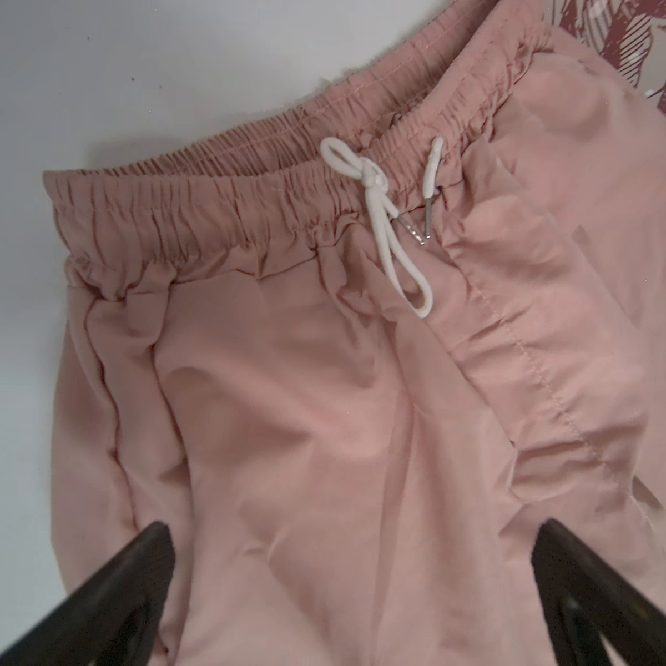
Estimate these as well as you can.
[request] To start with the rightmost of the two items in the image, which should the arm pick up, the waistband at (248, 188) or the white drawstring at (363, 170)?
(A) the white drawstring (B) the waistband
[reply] A
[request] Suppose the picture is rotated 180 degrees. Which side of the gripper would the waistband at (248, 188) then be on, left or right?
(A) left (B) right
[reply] B
